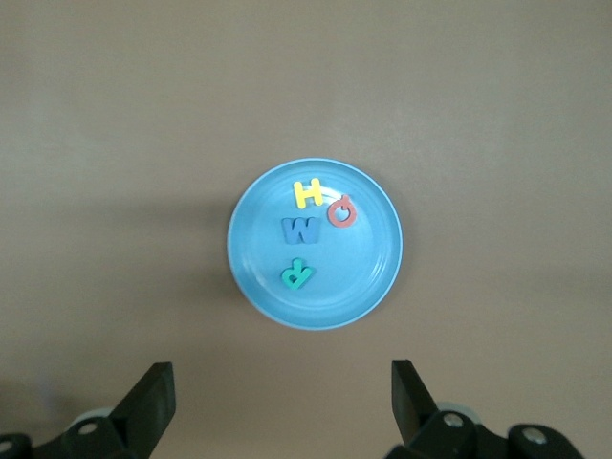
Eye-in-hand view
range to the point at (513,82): 0.410 meters
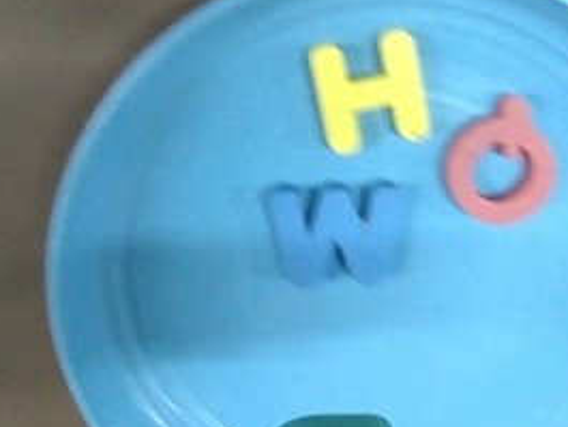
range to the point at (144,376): 0.262 meters
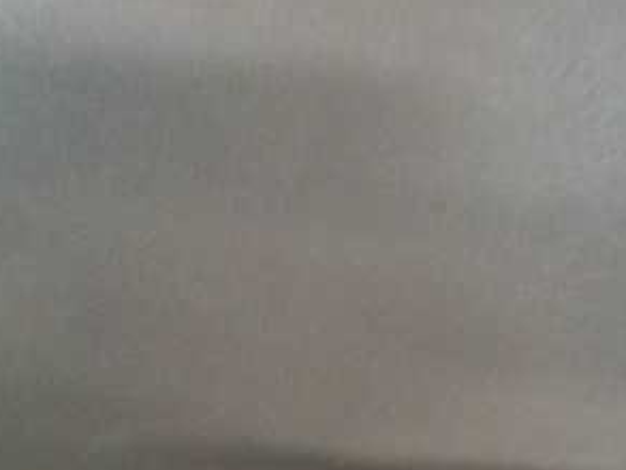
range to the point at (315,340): 0.148 meters
